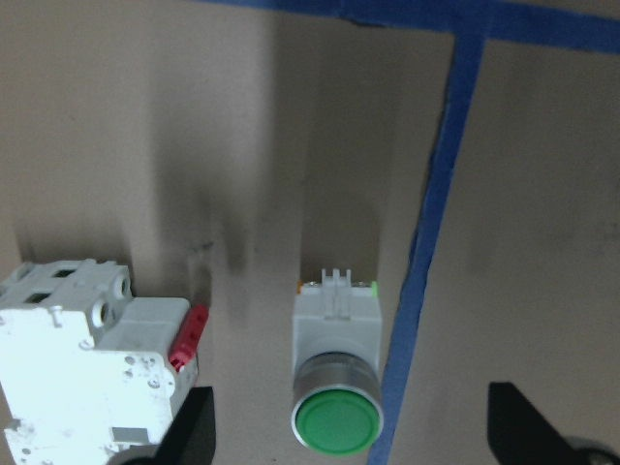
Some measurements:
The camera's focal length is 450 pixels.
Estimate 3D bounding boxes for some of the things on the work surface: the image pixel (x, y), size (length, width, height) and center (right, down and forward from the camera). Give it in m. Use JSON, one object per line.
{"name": "white circuit breaker", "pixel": [337, 410], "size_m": [0.029, 0.029, 0.062], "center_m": [0.009, 0.039, 0.155]}

